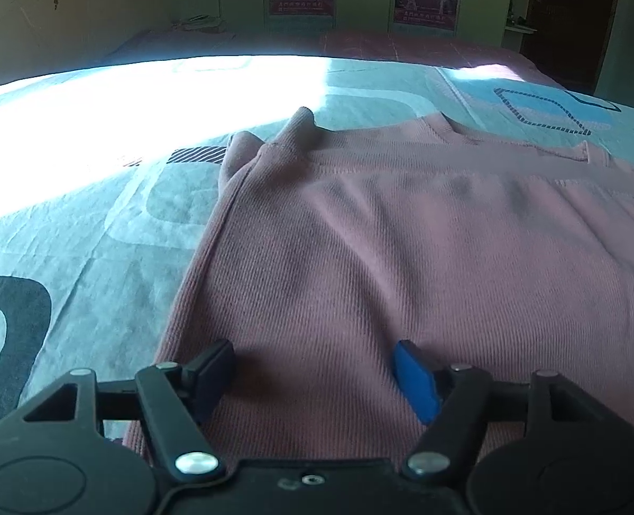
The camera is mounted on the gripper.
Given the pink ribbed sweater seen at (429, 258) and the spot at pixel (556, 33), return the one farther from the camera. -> The spot at pixel (556, 33)
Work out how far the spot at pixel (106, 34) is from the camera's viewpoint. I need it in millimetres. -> About 1330 millimetres
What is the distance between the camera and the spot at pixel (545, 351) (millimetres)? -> About 151 millimetres
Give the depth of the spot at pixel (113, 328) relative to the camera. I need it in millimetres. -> About 176 millimetres
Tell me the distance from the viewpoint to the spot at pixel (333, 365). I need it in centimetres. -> About 15.4 centimetres
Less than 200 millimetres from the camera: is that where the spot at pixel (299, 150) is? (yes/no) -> No
